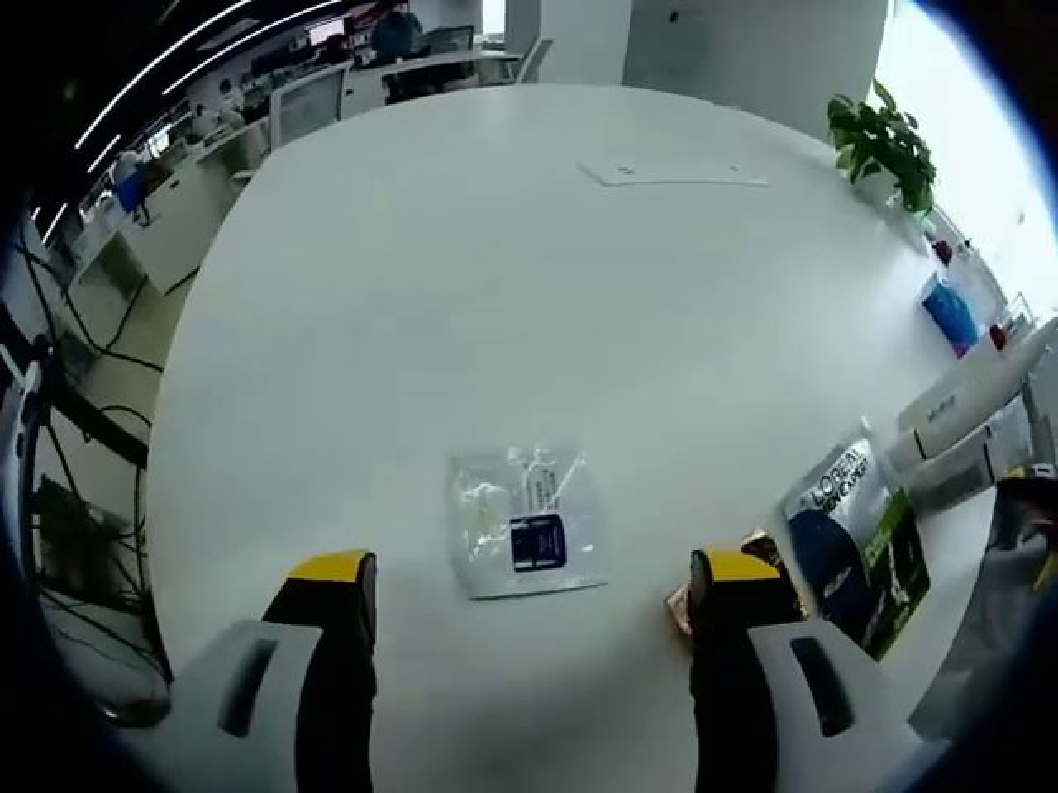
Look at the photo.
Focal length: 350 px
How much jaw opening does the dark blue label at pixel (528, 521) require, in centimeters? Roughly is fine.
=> 2 cm
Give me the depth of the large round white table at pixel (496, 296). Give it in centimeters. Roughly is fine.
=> 20 cm
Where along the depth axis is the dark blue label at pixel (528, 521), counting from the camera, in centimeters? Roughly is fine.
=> 14 cm
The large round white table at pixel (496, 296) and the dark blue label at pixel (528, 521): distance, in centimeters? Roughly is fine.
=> 13 cm
